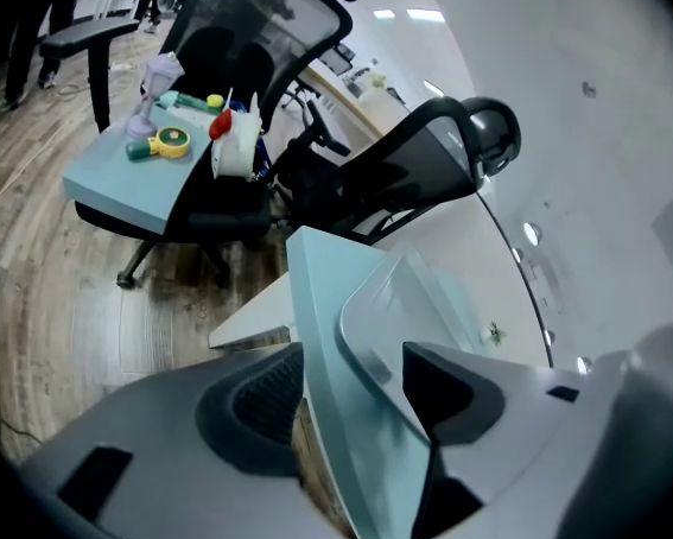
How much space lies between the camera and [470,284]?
0.64 meters

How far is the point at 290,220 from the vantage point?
90.8 cm

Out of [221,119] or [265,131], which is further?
[265,131]

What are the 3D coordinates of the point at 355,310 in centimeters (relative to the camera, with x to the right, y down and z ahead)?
(1.3, 3.0, 12.7)

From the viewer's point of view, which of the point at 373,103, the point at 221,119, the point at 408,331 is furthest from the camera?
the point at 373,103

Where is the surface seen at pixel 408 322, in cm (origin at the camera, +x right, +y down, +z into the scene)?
(6.1, 4.6, 14.3)

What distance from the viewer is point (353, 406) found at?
9.6 centimetres

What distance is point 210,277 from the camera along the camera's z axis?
69.8 centimetres

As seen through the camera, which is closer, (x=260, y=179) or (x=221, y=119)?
(x=221, y=119)

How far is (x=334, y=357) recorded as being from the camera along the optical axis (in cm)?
10.3

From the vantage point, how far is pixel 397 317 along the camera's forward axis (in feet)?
0.49

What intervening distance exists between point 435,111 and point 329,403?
515 millimetres

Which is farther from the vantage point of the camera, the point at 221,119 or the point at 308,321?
the point at 221,119

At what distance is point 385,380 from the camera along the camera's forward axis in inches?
4.46

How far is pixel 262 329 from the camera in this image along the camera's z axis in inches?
8.12

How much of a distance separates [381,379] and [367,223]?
0.64m

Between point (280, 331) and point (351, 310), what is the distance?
106 millimetres

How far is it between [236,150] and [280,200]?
776mm

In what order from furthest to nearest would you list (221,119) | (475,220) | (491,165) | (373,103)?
(373,103) → (475,220) → (491,165) → (221,119)

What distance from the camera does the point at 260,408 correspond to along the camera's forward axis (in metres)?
0.06

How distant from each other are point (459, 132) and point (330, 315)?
0.53 meters

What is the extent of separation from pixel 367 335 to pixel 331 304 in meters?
0.04

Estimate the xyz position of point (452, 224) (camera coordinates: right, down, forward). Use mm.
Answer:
(539, -204, 718)
